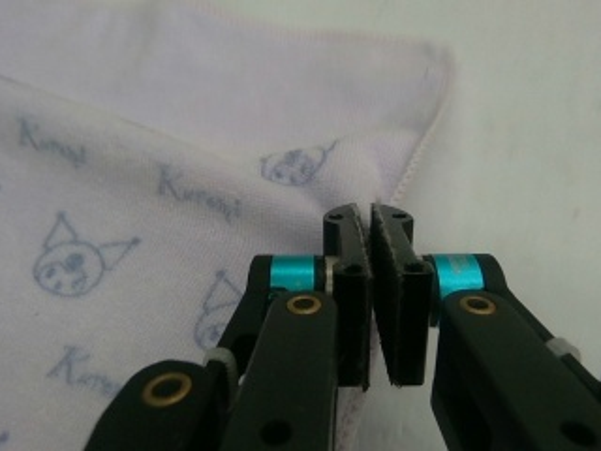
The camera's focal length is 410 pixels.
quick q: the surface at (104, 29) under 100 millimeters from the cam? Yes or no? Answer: no
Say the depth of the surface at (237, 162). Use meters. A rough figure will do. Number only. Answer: 0.15
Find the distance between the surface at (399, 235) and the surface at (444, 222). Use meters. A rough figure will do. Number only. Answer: 0.05
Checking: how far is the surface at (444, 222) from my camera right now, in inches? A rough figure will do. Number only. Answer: 5
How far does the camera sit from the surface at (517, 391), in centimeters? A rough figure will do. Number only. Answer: 5
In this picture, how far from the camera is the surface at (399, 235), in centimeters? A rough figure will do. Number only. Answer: 9
